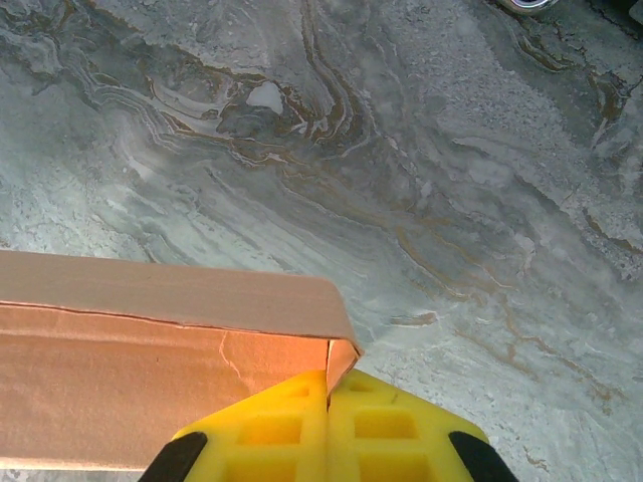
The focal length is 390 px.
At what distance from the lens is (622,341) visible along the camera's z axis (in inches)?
7.96

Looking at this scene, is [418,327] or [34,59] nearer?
[418,327]

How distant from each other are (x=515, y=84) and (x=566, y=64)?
0.111 feet

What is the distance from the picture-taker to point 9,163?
0.716 ft

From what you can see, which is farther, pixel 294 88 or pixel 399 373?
pixel 294 88

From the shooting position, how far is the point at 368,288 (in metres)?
0.207

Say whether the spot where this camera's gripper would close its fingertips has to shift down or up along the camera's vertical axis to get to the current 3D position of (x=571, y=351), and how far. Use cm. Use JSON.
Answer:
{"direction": "down", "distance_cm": 2.2}

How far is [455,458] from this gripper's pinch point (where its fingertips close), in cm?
4.1

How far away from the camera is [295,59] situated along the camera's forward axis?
0.754 feet

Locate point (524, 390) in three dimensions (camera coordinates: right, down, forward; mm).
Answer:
(103, 76, 198)

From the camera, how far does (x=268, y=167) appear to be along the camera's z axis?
218mm

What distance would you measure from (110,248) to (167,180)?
0.157 ft

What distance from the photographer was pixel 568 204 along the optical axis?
0.706ft

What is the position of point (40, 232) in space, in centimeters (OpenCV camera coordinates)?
(-15.4, -0.5, 21.1)

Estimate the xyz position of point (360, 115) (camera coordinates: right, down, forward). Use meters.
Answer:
(0.021, -0.072, 0.224)

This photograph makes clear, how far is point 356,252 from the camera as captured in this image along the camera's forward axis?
0.690ft

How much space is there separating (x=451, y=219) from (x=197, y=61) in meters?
0.173

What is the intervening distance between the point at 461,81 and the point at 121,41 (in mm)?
203

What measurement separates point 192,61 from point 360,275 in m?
0.159

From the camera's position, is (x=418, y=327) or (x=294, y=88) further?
(x=294, y=88)

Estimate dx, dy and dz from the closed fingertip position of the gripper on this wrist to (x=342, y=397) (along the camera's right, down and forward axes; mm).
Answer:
(3, -5, -17)

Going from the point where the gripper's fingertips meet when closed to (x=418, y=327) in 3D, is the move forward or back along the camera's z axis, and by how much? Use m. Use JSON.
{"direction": "forward", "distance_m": 0.110}

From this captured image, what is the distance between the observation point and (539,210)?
214mm

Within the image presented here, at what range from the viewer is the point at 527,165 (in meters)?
0.219

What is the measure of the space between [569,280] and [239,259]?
176 mm
